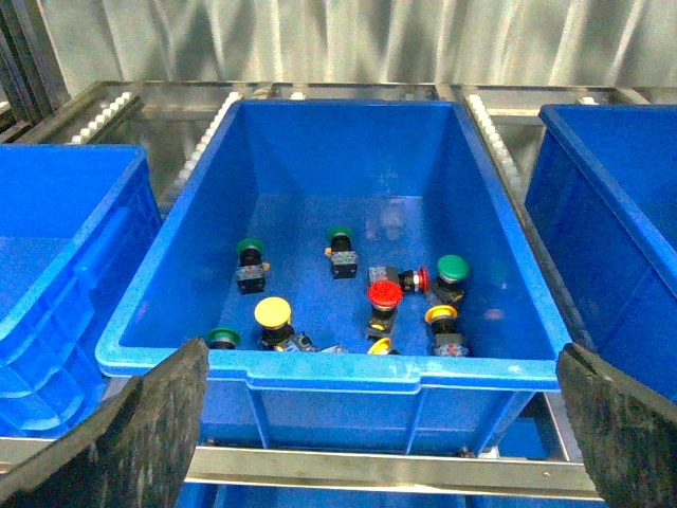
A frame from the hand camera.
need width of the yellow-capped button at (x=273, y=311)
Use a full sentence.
Measured across, the yellow-capped button at (x=273, y=311) comes to 4.1 centimeters.
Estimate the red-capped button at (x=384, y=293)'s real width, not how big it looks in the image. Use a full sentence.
The red-capped button at (x=384, y=293) measures 4.2 centimeters across.
